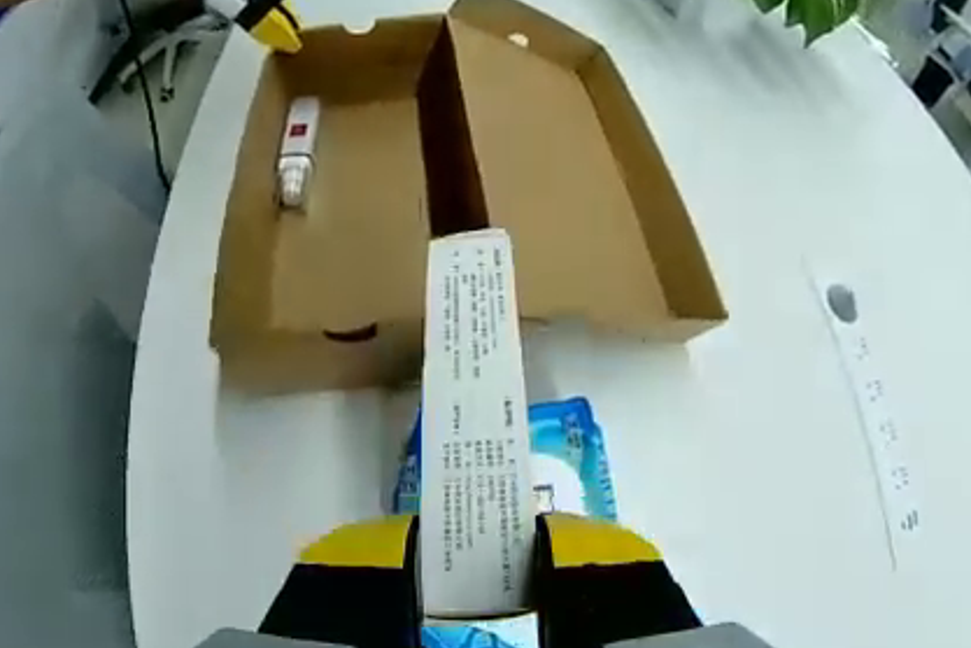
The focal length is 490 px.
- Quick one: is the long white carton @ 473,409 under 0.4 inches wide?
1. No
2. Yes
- 1
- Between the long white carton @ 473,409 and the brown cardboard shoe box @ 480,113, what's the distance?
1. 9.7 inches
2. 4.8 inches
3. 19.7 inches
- 1
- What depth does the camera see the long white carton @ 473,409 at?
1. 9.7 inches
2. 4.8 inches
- 2
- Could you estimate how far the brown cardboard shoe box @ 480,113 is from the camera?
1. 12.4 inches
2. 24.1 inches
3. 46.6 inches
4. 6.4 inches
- 1
